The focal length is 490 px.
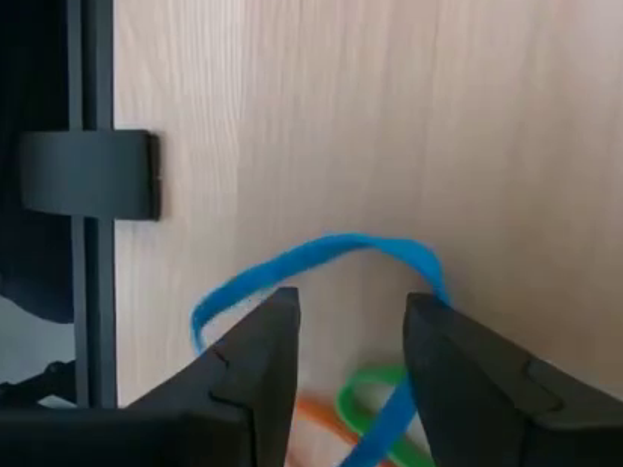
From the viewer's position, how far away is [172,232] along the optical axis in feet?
0.429

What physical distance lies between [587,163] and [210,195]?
83 mm

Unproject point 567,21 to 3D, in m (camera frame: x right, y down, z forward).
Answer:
(0.045, -0.037, 0.084)

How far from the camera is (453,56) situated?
0.093 m

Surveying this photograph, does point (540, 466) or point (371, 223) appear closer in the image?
point (540, 466)

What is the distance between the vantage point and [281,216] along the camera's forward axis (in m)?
0.115

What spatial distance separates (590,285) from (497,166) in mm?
27

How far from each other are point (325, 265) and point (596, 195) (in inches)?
2.20

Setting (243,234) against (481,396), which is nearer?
(481,396)

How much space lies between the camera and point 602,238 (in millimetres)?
86

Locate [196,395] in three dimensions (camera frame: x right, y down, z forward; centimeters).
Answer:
(-1.4, 2.0, 6.0)

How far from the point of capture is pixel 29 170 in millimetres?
141

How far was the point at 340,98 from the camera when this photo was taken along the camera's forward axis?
4.11 inches

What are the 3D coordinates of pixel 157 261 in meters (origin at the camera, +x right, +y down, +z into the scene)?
(-0.042, 0.008, 0.135)

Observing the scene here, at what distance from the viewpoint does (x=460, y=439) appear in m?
0.080

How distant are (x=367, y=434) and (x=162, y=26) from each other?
0.110 m

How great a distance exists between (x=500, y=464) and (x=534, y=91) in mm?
63

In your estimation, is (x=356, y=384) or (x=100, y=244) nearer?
(x=356, y=384)

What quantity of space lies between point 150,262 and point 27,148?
1.96 inches

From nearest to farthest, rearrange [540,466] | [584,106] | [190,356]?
[540,466], [584,106], [190,356]

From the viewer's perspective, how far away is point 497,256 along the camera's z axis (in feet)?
0.311

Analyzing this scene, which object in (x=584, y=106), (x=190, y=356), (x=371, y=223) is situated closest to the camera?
(x=584, y=106)

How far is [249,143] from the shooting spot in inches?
4.57
